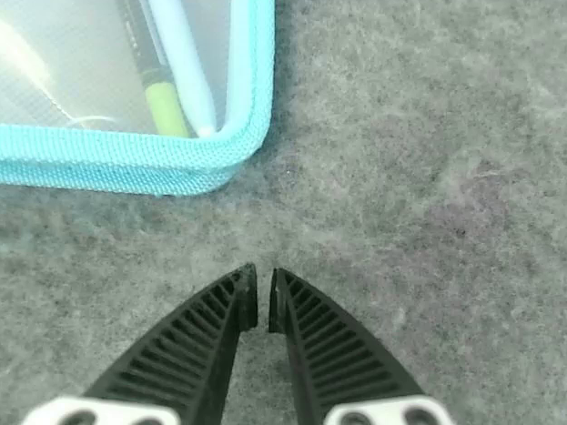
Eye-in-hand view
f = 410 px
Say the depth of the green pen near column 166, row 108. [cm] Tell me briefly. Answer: Roughly 15.2 cm from the viewpoint.
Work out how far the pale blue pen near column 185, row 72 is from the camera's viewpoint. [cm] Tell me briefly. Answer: Roughly 15.4 cm from the viewpoint.
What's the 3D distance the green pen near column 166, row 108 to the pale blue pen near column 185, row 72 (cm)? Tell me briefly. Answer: Roughly 1.6 cm.
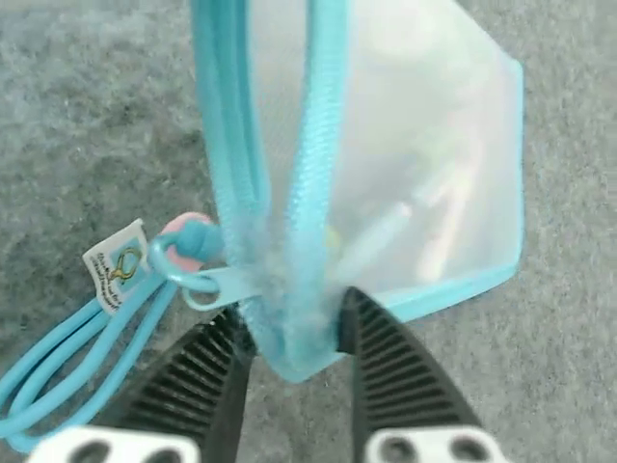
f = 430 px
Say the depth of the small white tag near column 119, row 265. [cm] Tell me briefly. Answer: Roughly 18.1 cm from the viewpoint.
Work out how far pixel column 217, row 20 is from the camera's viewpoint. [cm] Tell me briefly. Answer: Roughly 10.1 cm from the viewpoint.
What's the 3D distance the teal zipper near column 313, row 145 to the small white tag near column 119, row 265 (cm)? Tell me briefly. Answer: Roughly 11.6 cm.
